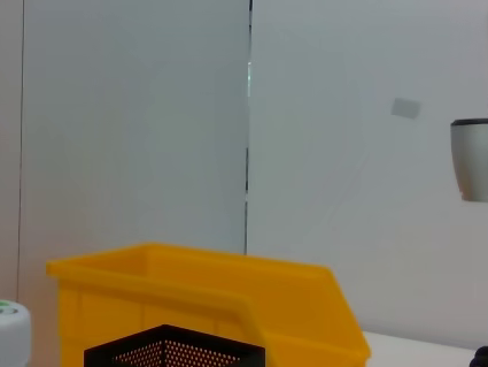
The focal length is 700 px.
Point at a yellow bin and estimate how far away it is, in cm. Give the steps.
Position in the image: (283, 306)
Edges: (59, 326), (358, 326)
Span in pixels = 358 - 59 = 299 px
Physical span ≈ 23.5 cm
Depth = focal length * physical span / span in pixels = 700 * 23.5 / 299 = 55.0 cm
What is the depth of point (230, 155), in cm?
88.2
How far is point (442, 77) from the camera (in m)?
0.795
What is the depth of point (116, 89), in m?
0.698
